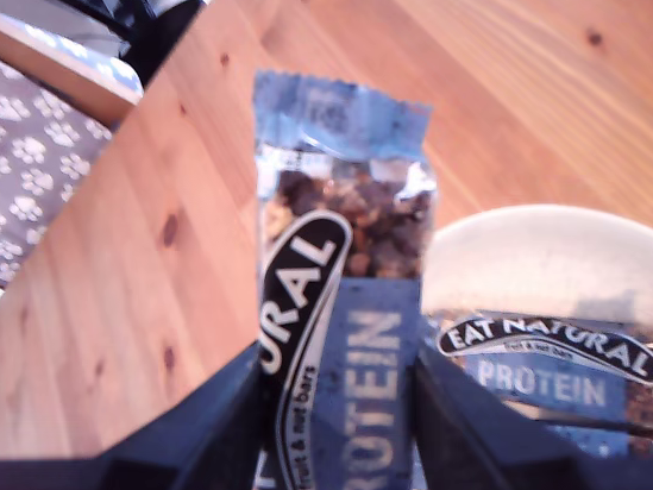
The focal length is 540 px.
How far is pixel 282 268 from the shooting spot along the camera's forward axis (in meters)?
0.109

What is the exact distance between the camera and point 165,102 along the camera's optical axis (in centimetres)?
50.7

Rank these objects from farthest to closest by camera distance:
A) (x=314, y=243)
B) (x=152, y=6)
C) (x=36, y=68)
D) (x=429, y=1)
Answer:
(x=152, y=6) > (x=36, y=68) > (x=429, y=1) > (x=314, y=243)

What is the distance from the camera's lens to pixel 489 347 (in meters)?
0.249

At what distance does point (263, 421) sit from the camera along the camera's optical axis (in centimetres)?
11.4

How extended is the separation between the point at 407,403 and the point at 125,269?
437mm

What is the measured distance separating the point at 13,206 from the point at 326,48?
0.438m

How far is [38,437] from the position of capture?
541mm

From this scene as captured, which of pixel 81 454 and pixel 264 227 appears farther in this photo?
pixel 81 454

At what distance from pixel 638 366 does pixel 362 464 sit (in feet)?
0.499

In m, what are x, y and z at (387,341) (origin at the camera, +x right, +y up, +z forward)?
(0.012, -0.020, 0.111)

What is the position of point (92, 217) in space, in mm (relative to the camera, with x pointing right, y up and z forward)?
(-242, 29, 554)

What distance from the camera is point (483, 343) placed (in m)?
0.251

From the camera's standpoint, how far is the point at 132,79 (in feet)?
2.138

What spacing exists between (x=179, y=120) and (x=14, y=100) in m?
0.195

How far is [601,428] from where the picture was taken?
222 millimetres

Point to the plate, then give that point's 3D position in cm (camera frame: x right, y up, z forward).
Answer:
[548, 261], at (10.5, -0.8, 25.6)

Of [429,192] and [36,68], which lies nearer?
[429,192]
